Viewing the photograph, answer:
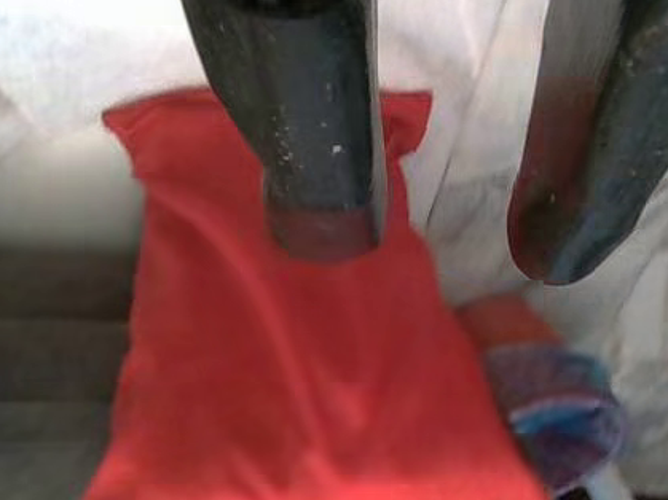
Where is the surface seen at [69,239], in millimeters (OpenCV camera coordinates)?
(-356, -14, 883)

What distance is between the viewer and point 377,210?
0.09 meters

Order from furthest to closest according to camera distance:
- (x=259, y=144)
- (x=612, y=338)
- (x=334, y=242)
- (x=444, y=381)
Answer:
(x=612, y=338), (x=444, y=381), (x=334, y=242), (x=259, y=144)

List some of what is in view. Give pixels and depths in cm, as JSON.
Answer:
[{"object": "pillow", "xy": [278, 398], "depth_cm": 47.1}]

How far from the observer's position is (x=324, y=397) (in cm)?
46.9

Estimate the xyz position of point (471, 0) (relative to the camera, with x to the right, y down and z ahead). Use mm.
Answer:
(164, -298, 738)

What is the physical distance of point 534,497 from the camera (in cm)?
51.2

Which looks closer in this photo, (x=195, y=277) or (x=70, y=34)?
(x=195, y=277)

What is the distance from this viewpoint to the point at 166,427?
0.46 meters

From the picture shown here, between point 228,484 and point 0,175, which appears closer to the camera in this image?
point 228,484

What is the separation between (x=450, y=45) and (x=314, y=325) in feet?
1.43

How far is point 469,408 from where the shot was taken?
50.3cm

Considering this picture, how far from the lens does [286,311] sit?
0.52 metres

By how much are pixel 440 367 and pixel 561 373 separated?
41.3cm

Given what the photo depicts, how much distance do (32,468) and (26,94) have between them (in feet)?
1.39

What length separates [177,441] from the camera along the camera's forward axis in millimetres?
453

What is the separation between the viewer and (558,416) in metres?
0.94

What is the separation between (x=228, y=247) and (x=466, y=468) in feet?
0.91
